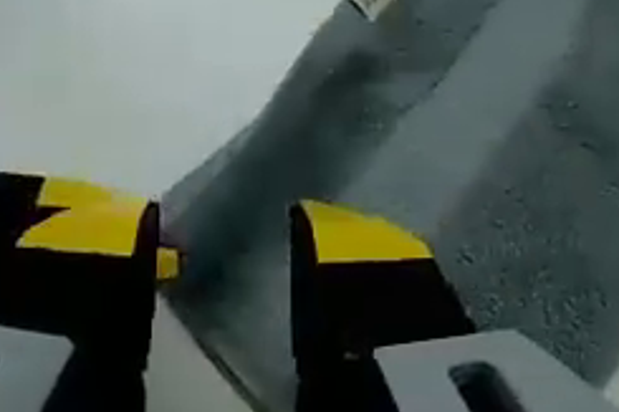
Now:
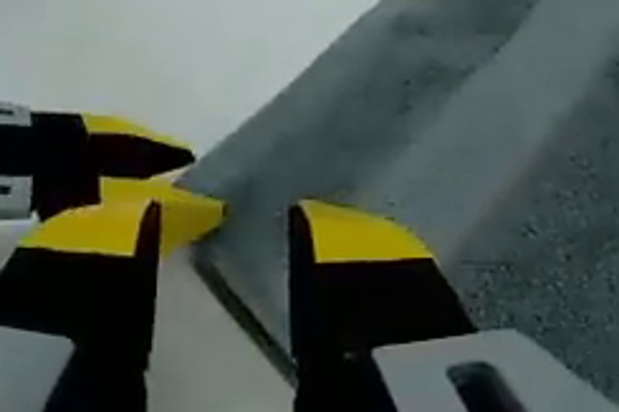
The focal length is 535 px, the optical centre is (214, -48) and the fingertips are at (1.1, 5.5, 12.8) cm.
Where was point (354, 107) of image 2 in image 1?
[301, 141]
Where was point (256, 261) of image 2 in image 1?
[223, 302]
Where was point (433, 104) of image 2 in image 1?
[373, 141]
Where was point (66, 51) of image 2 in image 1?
[41, 93]
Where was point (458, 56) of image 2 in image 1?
[397, 93]
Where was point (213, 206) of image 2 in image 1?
[169, 254]
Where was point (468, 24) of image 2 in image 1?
[408, 58]
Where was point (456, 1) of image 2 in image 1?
[397, 31]
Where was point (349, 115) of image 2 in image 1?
[296, 149]
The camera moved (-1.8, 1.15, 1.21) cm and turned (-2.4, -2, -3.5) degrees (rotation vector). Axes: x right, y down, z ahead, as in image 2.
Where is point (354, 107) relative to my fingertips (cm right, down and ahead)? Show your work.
In image 1: (301, 141)
Lens distortion: too large to triangulate
Estimated depth ≈ 20.0 cm
Right of the camera ≈ 5.6 cm
Down from the camera ≈ 6.1 cm
Offset = (right, down, depth) − fingertips = (5.6, 6.1, 20.0) − (1.1, 5.5, 12.8) = (4.5, 0.6, 7.2) cm
Between the fingers? no
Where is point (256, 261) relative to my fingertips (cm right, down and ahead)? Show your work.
In image 1: (223, 302)
Lens distortion: too large to triangulate
Estimated depth ≈ 17.1 cm
Right of the camera ≈ 1.5 cm
Down from the camera ≈ 11.3 cm
Offset = (right, down, depth) − fingertips = (1.5, 11.3, 17.1) − (1.1, 5.5, 12.8) = (0.4, 5.8, 4.3) cm
Between the fingers? no
